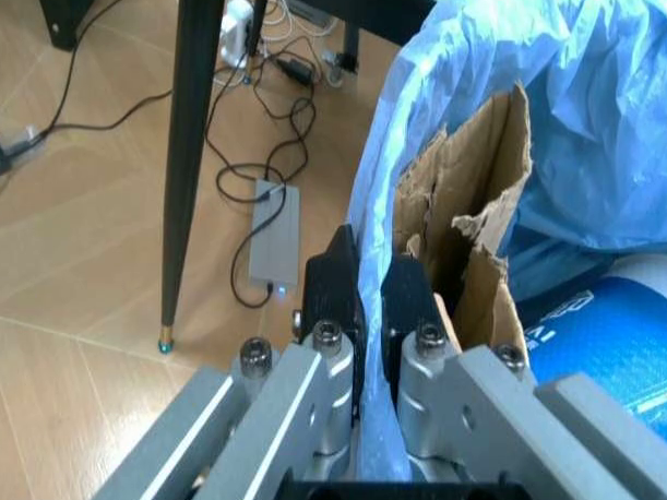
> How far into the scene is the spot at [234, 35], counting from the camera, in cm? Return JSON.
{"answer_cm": 122}
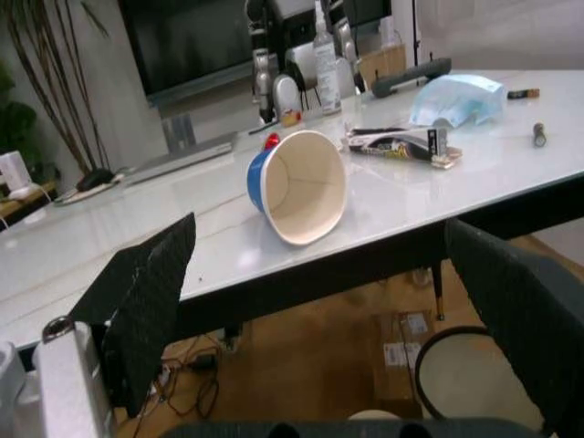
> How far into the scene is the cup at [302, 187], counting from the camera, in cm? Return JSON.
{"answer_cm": 36}
